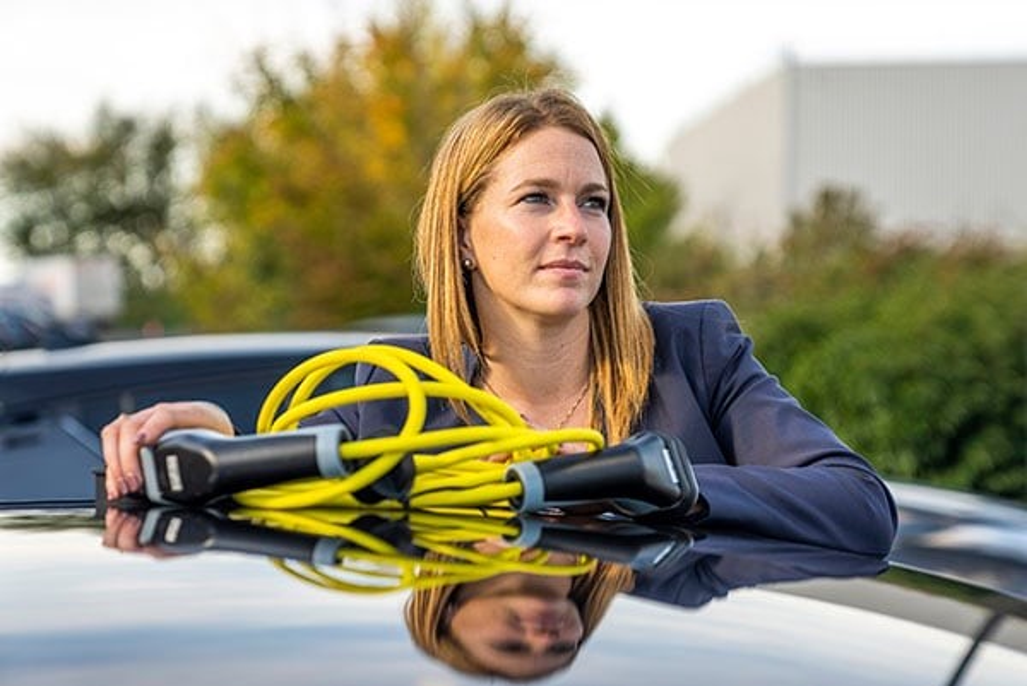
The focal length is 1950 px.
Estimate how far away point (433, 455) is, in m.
2.06
